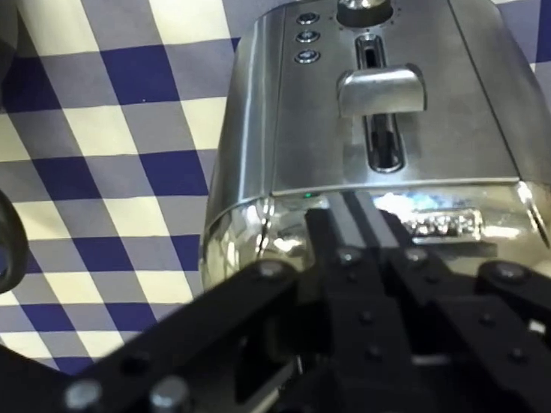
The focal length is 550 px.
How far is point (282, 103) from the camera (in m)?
0.224
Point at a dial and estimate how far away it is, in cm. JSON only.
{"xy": [365, 9], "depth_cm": 25.3}
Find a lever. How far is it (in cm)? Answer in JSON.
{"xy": [381, 91], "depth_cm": 19.8}
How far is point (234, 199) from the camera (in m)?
0.192
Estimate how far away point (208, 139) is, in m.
0.385
